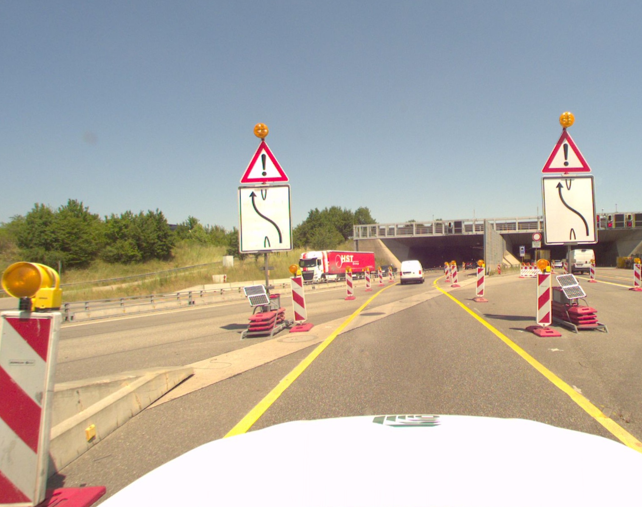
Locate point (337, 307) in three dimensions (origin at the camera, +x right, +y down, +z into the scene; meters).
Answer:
(0.71, 1.92, 14.95)

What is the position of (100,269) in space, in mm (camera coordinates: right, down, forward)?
(-26255, 1974, 57105)

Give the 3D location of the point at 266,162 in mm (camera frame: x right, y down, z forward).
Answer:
(-1222, -2194, 10494)

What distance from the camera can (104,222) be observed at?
63.7 metres

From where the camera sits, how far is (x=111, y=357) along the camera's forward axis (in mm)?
8357

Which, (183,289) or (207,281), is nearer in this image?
(183,289)

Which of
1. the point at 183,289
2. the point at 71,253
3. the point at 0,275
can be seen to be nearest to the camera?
the point at 0,275

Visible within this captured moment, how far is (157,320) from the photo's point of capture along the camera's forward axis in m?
16.3

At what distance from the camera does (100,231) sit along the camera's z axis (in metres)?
58.5

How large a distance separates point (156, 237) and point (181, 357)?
62561mm

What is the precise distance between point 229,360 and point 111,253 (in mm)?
58462

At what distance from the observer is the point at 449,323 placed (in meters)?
9.45

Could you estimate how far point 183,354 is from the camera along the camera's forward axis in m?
7.94

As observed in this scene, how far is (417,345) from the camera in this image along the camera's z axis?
714 cm

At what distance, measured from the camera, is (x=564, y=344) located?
21.4ft

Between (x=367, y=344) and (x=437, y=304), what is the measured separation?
22.8 ft

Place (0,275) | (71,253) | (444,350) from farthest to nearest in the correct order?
(71,253) > (0,275) > (444,350)

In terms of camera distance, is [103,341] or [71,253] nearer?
[103,341]

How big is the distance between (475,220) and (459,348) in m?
68.0

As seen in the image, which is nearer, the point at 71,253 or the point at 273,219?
the point at 273,219

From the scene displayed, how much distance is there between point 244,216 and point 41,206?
52.8 meters

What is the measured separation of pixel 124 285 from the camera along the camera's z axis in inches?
1789

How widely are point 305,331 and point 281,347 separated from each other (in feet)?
6.52
